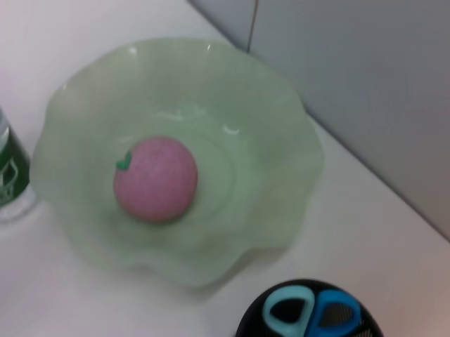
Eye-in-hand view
- Planning a pinch grasp on the green fruit plate at pixel (267,126): how wide is it (cm)?
- 21.0 centimetres
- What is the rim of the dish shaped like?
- The rim is wavy and scalloped, like the edge of a flower.
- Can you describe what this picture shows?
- A pink, peach-like object with a small green leaf sits in a pale green dish on a white surface, with part of a green and silvery-white item at the left and a dark rounded object with two blue loops at the bottom.
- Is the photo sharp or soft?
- The photo is rather soft and slightly blurry.
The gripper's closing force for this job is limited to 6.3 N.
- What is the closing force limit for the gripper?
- 6.3 N
- Which is farther from the spot the photo was taken from, the green fruit plate at pixel (267,126) or the pink peach at pixel (155,178)?
- the green fruit plate
- For a two-finger grasp, how wide is the pink peach at pixel (155,178) (cm)?
- 6.2 centimetres
